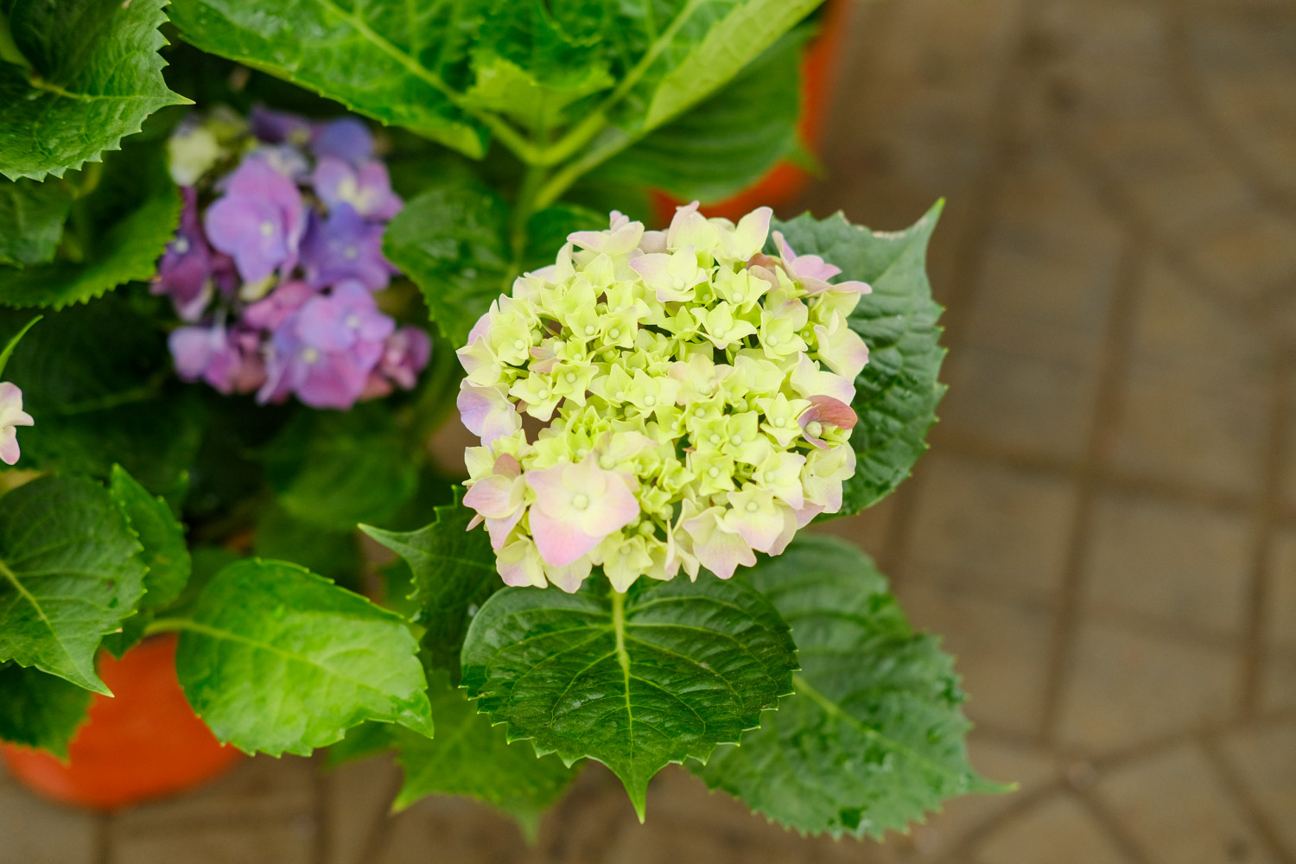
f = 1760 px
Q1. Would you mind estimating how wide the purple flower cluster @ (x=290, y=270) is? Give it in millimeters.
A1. 112 millimeters.

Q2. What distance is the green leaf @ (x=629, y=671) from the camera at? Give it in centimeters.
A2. 57.1 centimeters.

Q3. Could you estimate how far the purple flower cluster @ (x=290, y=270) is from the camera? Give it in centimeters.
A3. 68.3 centimeters.

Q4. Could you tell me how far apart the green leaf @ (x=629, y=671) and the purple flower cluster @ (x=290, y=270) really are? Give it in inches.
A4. 8.8 inches.

